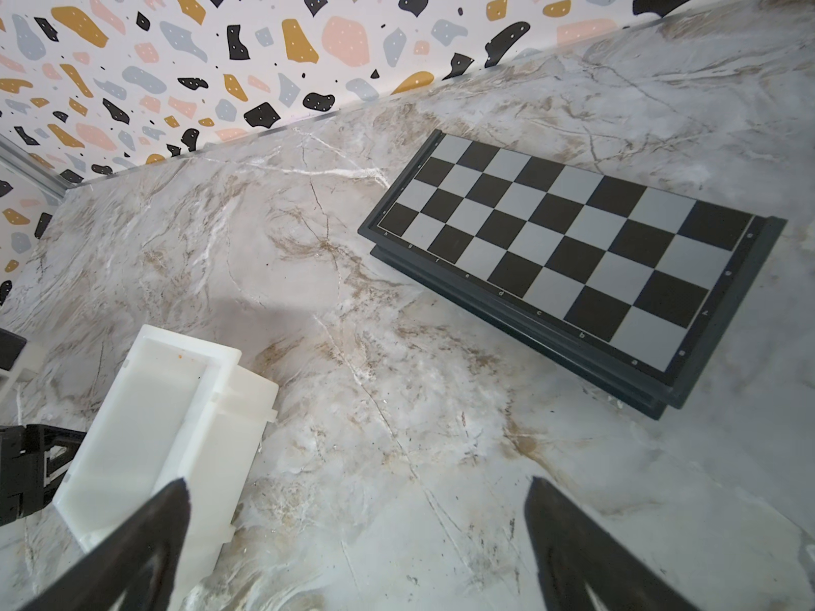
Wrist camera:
Q1. how far is the black-and-grey chequered board at 612,253 away from the gripper tips
I need it in centimeters. Number only.
A1. 22.8

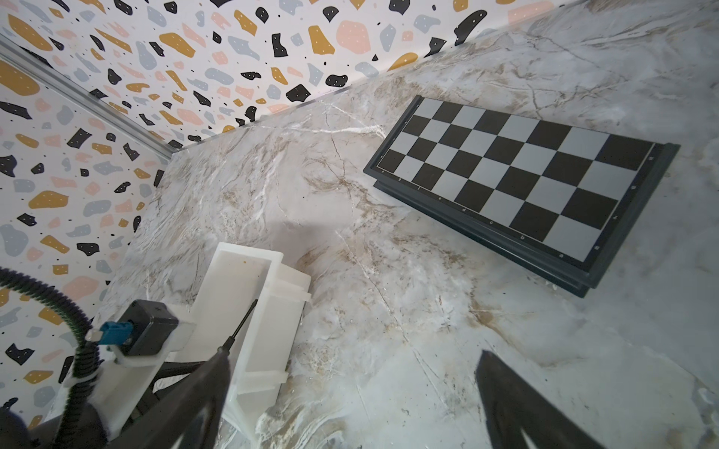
Q2. how far is the black-and-grey chequered board at 543,176 away from the gripper tips
I need it in centimeters. Number only.
A2. 23.5

